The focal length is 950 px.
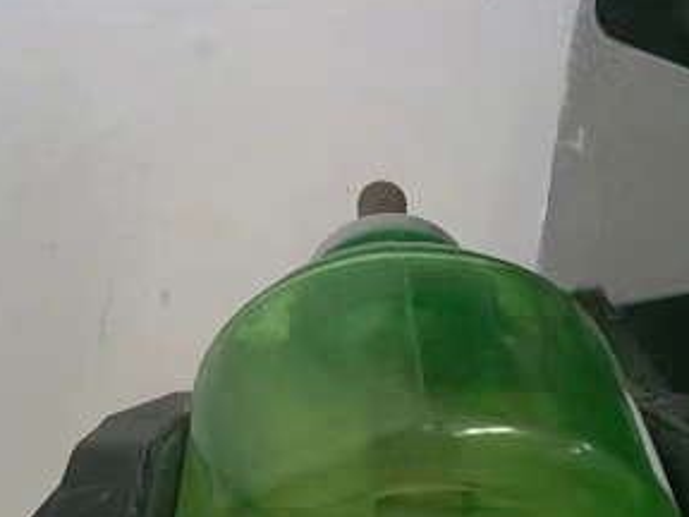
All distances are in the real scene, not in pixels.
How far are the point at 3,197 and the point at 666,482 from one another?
7.60 inches

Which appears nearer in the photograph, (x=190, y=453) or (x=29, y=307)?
(x=190, y=453)

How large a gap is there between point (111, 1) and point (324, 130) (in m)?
0.13

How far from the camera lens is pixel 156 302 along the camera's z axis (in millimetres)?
293

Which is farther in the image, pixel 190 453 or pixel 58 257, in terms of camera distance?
pixel 58 257

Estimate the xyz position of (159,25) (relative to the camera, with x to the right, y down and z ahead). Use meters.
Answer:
(-0.053, -0.066, 0.273)

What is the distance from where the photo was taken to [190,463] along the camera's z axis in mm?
78

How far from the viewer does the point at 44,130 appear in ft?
0.79

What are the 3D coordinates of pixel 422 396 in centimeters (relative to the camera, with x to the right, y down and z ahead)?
(0.6, 1.0, 6.9)

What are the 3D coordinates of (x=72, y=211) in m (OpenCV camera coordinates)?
(-0.073, -0.012, 0.253)

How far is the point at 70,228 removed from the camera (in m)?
0.25

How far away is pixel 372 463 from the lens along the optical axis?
66mm

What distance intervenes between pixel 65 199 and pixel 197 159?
59 millimetres

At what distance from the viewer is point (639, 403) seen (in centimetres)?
8.4

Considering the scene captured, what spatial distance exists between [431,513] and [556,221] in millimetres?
640

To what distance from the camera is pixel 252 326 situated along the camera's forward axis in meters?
0.08

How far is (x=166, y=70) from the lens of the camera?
0.916ft

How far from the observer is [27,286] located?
24.1 cm

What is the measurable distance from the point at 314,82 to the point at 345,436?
0.989 ft

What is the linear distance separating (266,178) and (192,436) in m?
0.26
